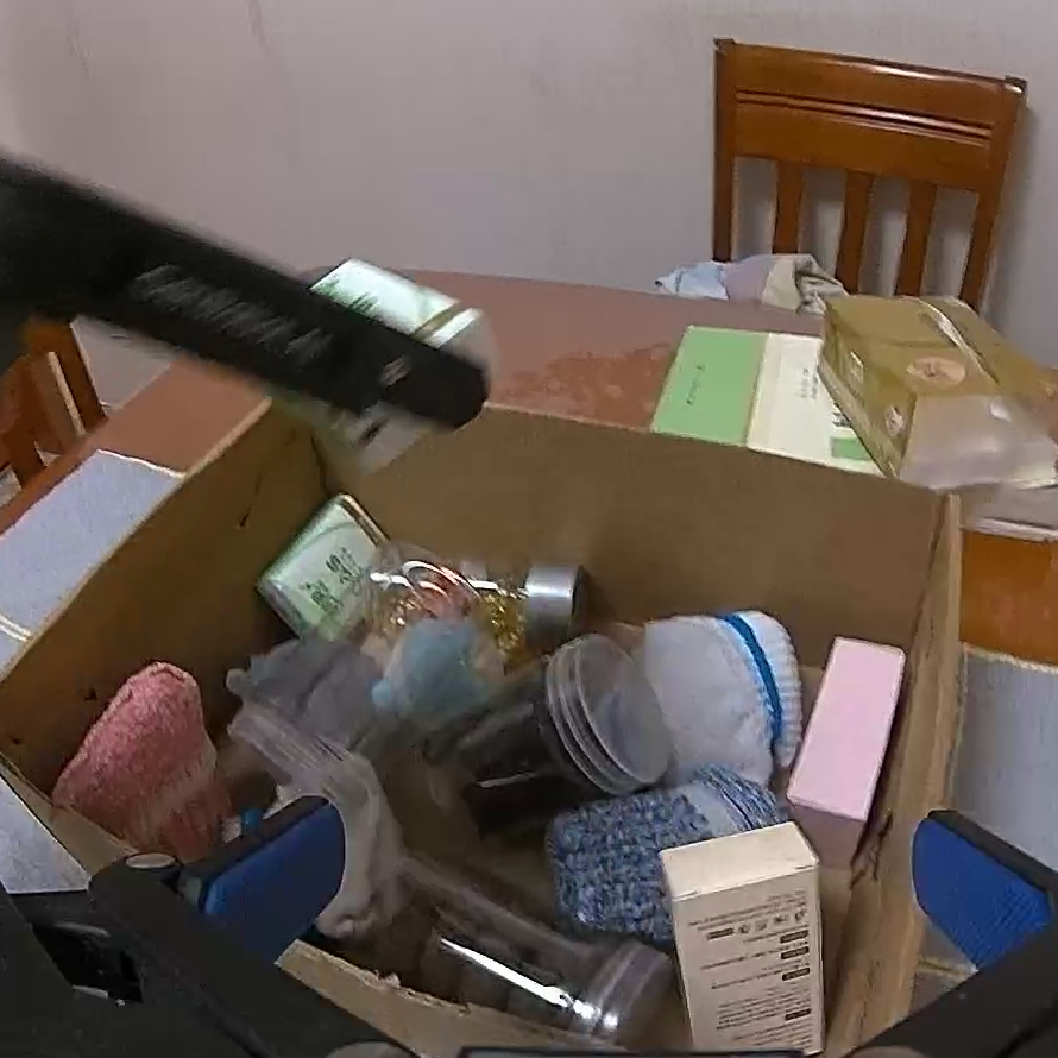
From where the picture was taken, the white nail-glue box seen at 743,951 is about twenty-four centimetres away.
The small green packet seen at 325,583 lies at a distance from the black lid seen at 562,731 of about sixteen centimetres.
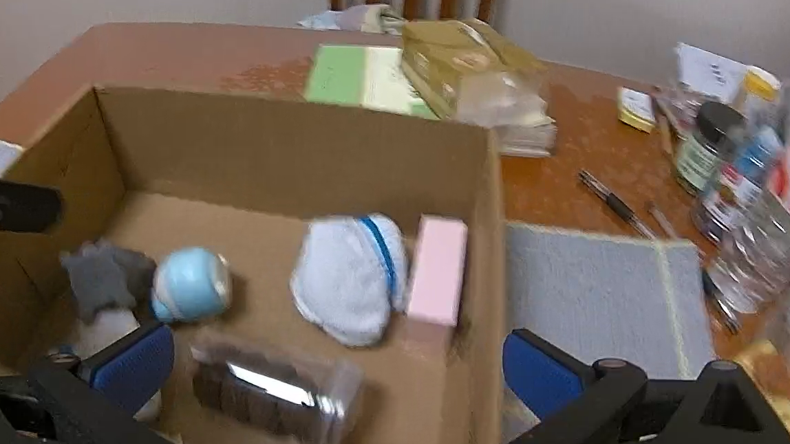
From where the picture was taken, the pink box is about thirty centimetres away.
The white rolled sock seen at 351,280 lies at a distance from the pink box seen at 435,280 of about five centimetres.
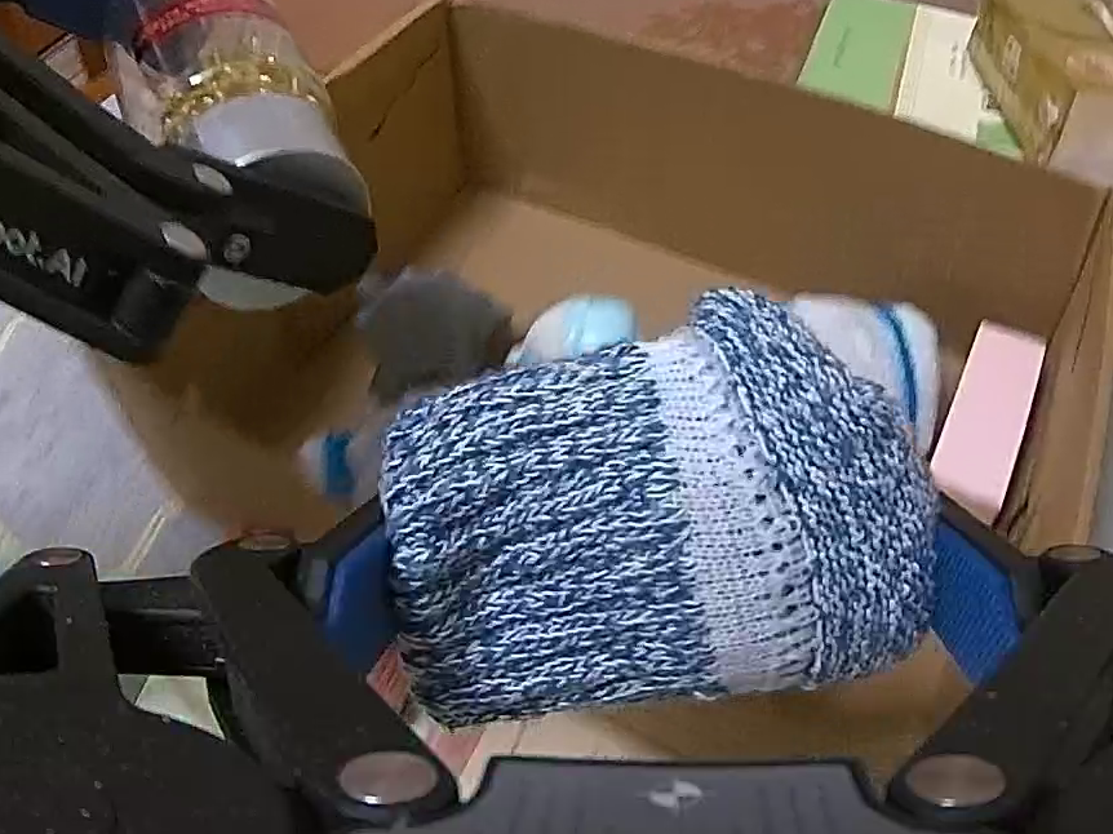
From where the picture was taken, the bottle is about eighteen centimetres away.
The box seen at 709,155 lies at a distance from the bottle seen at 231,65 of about twenty-four centimetres.
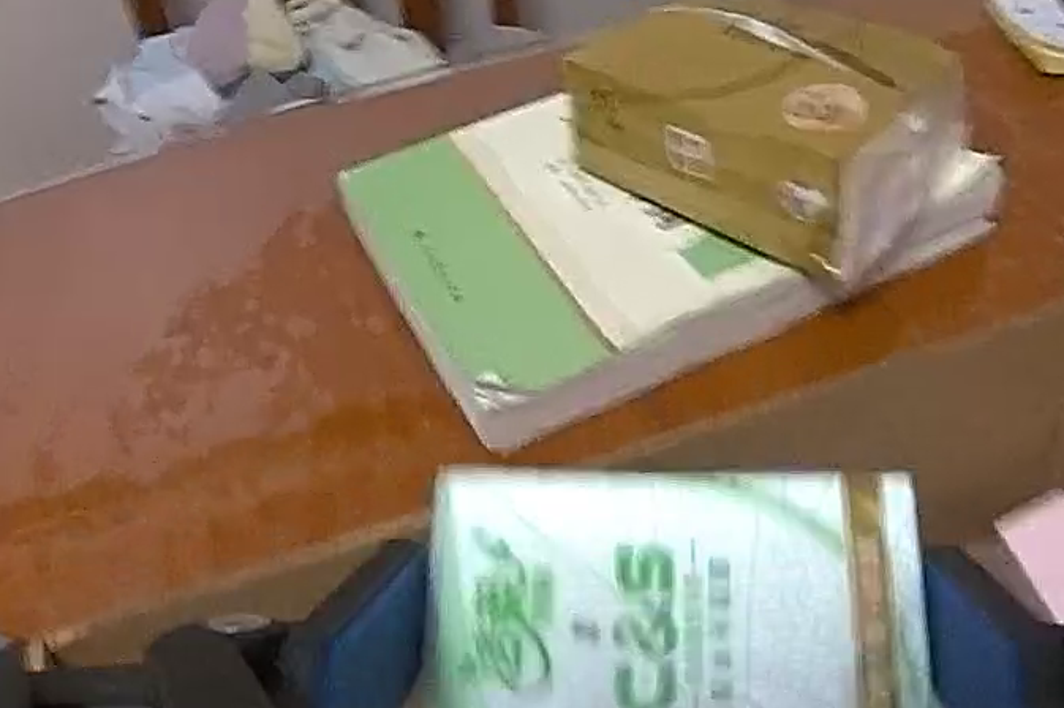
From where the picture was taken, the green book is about forty-five centimetres away.
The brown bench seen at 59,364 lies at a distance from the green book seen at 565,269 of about twenty-two centimetres.
